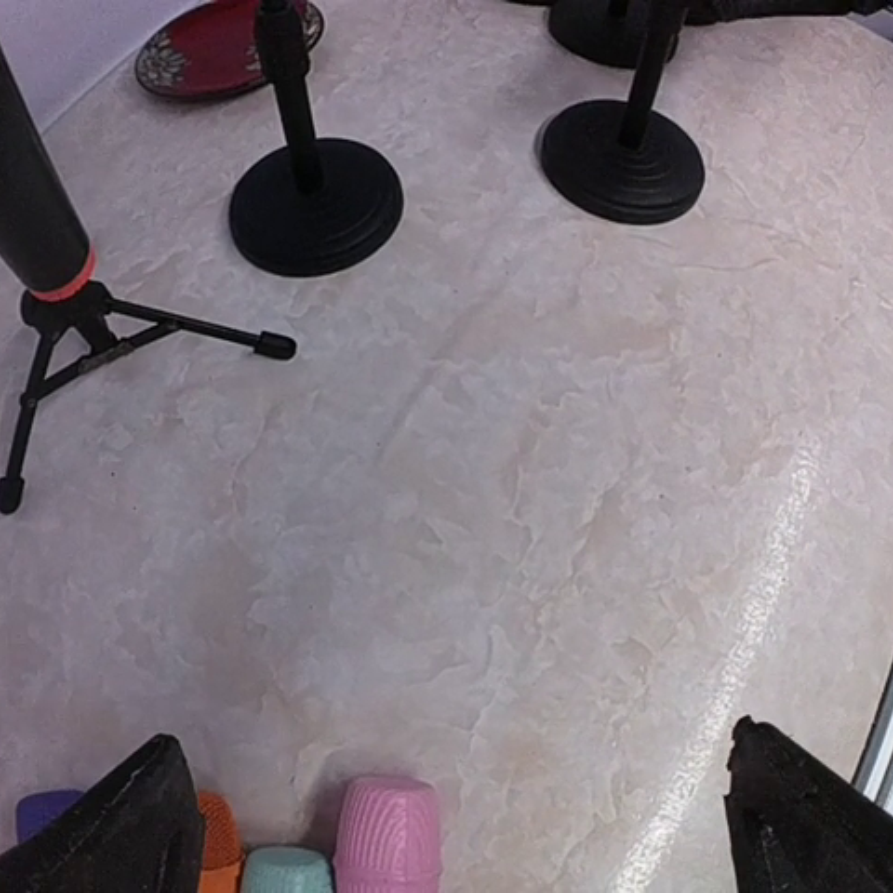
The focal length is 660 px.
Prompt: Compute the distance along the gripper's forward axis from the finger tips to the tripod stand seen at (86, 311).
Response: 23 cm

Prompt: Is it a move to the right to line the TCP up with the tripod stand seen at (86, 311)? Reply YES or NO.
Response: NO

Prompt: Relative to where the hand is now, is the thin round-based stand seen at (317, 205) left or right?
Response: left

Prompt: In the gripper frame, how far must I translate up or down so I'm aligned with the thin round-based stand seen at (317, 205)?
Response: 5 cm up

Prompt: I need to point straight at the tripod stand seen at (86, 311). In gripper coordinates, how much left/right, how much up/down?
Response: 18 cm left / 2 cm up

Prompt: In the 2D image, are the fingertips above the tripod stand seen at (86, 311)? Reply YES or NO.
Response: NO

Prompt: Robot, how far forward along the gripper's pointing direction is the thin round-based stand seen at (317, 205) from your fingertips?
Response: 33 cm

